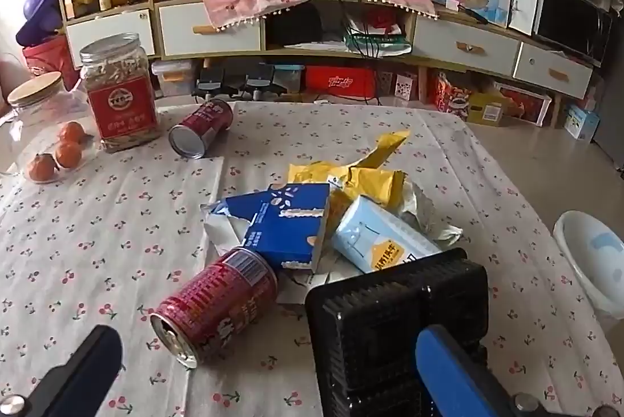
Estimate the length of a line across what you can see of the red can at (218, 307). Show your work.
Real span ~ 5.0 cm
Endpoints: (193, 278), (240, 332)
Span in the image = sqrt((240 - 193)**2 + (332 - 278)**2) = 72 px
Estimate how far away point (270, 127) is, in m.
0.488
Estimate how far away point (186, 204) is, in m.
0.370
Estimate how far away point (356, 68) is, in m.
1.231
